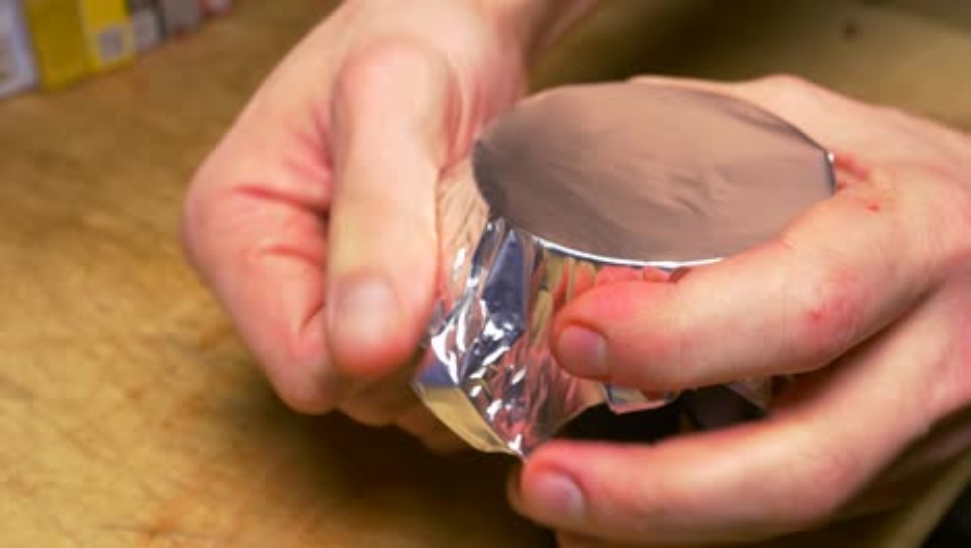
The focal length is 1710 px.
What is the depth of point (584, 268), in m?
0.307
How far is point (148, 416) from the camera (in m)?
0.374
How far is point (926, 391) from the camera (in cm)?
33.0
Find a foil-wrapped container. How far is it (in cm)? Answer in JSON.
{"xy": [596, 233], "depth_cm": 31.2}
